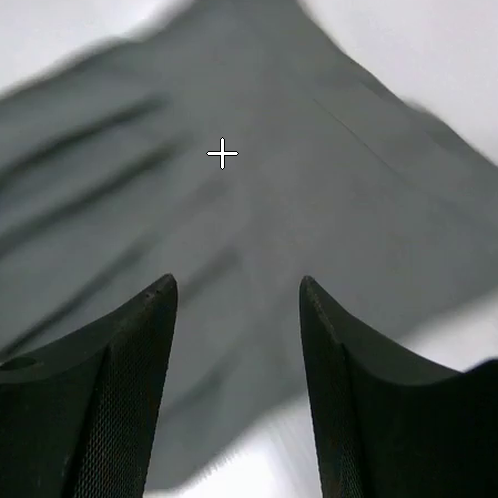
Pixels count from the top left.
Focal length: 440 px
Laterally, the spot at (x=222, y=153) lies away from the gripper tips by 0.022 m left.
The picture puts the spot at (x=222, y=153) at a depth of 0.359 m.
